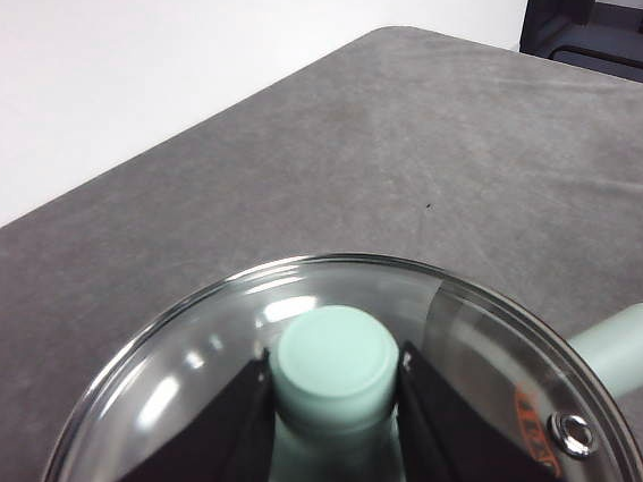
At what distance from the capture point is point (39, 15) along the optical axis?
1.384 feet

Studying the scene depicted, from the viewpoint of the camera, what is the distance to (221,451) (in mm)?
79

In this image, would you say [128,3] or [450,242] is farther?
[128,3]

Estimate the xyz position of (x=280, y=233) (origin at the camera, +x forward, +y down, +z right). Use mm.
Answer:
(447, -7, -35)

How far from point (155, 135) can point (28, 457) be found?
0.34 m

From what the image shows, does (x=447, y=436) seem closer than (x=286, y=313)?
Yes

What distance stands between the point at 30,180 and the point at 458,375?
0.44 m

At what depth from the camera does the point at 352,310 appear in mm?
125

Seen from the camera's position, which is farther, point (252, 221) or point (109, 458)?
point (252, 221)

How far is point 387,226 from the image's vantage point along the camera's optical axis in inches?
17.73

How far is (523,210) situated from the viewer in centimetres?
46.0

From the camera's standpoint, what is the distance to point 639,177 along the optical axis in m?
0.49

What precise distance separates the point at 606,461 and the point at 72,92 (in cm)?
48.4

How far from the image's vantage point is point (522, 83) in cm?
64.5

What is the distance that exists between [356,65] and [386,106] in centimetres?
12.1

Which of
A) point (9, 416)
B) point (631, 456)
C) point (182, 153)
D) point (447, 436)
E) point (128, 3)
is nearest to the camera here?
point (447, 436)

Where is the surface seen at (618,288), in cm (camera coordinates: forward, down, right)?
(38.8, 3.6, 22.6)

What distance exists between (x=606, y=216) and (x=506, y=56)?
344mm

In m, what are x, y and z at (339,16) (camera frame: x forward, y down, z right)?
(0.710, -0.309, 0.025)

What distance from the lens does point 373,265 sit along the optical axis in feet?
0.67

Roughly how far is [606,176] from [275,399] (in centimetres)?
49.0

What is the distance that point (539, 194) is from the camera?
477 millimetres

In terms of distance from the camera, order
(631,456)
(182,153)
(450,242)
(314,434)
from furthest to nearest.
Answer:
(182,153), (450,242), (631,456), (314,434)
